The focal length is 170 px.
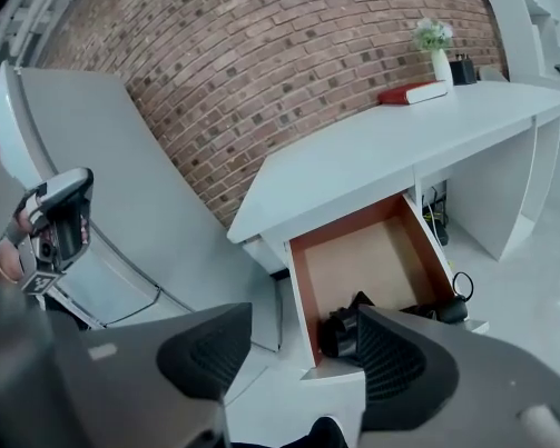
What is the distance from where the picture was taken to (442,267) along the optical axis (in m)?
0.21

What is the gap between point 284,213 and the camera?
0.831 feet

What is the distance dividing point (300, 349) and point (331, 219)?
771mm

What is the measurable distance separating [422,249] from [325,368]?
0.31m

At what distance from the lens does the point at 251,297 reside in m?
0.79

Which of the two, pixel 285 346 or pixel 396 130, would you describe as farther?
pixel 285 346

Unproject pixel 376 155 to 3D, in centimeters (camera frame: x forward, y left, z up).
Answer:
(25.2, -16.7, 12.3)

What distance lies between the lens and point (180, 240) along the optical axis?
570mm

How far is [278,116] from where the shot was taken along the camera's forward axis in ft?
2.16

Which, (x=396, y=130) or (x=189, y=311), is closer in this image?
(x=396, y=130)

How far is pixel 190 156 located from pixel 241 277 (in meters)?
0.64

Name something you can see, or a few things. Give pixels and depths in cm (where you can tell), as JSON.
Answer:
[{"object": "white tabletop", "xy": [391, 151], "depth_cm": 22.6}, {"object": "collapsed black umbrella", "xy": [343, 329]}]

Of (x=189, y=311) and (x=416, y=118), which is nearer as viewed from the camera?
(x=416, y=118)

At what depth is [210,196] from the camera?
0.87m

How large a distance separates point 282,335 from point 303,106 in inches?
45.10

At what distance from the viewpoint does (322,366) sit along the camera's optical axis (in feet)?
0.78

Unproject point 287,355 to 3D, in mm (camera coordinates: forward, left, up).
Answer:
(735, -22, -677)

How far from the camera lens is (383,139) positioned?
11.36 inches
